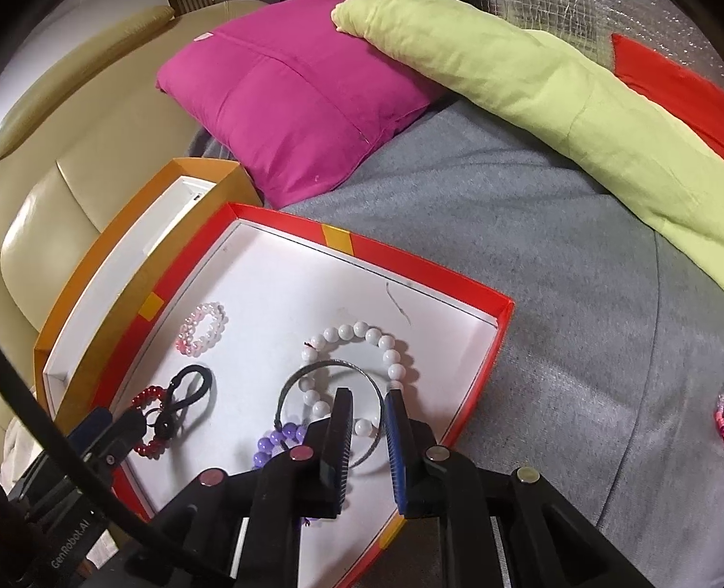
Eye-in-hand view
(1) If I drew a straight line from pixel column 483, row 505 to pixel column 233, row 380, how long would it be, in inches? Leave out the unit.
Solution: 6.8
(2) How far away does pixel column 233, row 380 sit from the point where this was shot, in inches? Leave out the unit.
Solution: 7.1
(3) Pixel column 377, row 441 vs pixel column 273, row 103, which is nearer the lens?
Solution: pixel column 377, row 441
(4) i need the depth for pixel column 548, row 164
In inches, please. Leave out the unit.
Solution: 9.8
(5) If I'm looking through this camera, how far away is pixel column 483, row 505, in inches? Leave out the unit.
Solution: 2.1
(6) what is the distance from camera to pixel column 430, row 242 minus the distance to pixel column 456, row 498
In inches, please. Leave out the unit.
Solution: 6.2
